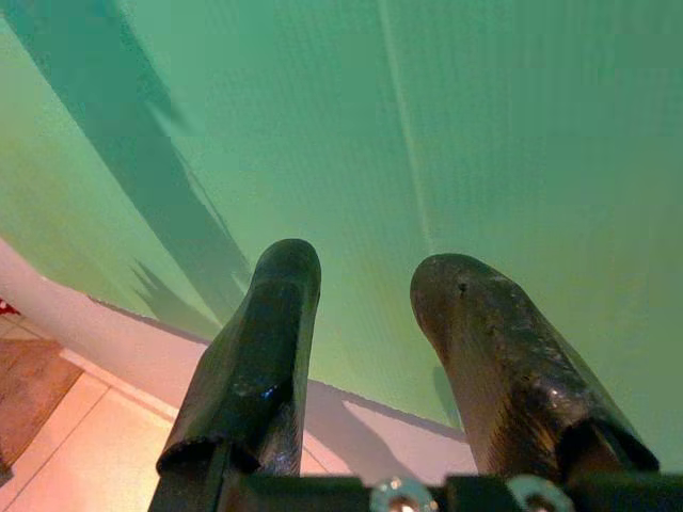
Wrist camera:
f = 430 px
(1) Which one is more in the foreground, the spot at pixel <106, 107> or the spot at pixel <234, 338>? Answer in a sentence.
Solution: Checking the spot at pixel <106, 107> against the spot at pixel <234, 338>, the one with less depth is the spot at pixel <234, 338>.
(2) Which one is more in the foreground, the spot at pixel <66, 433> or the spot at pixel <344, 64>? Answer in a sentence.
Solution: Checking the spot at pixel <66, 433> against the spot at pixel <344, 64>, the one with less depth is the spot at pixel <344, 64>.
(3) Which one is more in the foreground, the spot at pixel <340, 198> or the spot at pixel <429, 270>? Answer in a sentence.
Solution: Checking the spot at pixel <340, 198> against the spot at pixel <429, 270>, the one with less depth is the spot at pixel <429, 270>.
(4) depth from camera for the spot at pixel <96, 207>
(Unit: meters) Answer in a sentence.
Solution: The depth of the spot at pixel <96, 207> is 0.242 metres.
